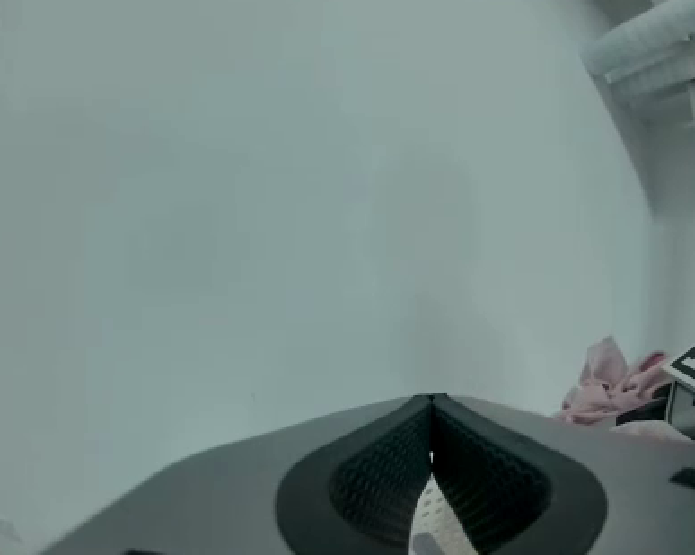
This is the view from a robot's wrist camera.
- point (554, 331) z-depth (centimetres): 48.5
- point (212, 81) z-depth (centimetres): 34.6
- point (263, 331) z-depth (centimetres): 37.7
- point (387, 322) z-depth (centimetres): 40.9
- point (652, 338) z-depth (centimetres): 60.6
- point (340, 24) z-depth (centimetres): 36.9
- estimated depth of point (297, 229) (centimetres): 38.0
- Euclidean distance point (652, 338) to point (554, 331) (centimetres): 70.2
